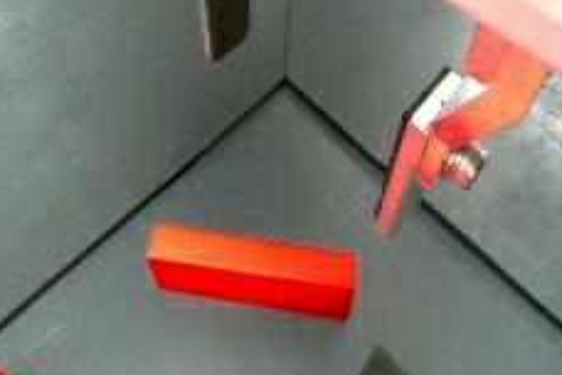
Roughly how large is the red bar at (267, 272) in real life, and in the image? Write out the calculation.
Real size ≈ 14.6 cm
Opposite edges: (150, 253), (354, 287)
Size in the image = √((354 - 150)² + (287 - 253)²) = 207 px
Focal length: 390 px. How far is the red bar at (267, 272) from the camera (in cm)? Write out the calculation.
Depth = focal length × real size / size in the image = 390 × 14.6 / 207 = 27.5 cm
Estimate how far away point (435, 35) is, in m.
0.332
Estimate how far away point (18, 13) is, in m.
0.282
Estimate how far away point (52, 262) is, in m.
0.301
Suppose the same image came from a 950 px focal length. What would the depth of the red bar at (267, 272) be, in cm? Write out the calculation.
Depth = focal length × real size / size in the image = 950 × 14.6 / 207 = 67.0 cm
